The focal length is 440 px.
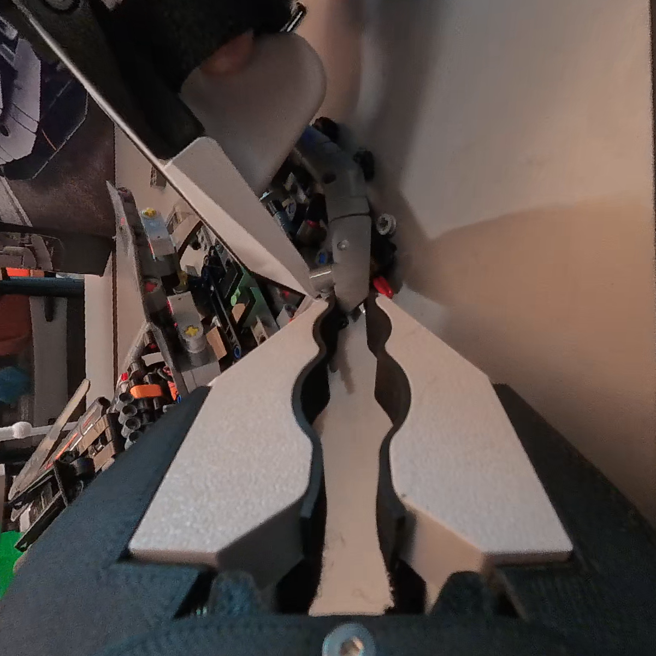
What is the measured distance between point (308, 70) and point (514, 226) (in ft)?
0.256

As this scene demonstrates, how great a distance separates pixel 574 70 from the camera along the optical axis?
4.52 inches

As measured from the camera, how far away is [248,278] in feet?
0.622

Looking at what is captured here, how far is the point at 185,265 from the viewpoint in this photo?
0.220 m

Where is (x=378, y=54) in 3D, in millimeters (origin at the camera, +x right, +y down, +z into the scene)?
(21, -105, 175)

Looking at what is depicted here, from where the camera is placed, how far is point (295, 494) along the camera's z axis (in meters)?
0.071

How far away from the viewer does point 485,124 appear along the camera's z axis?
5.34 inches

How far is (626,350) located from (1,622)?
127 mm

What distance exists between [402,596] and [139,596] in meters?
0.127

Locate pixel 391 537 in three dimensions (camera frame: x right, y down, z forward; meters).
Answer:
(0.011, 0.035, 0.071)

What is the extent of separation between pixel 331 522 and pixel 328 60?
0.668 ft

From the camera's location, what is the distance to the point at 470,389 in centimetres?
9.1

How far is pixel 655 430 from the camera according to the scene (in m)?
0.096

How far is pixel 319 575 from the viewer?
0.641 ft

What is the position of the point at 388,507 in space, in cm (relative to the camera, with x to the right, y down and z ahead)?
(1.0, 2.9, 6.9)

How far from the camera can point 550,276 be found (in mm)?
117
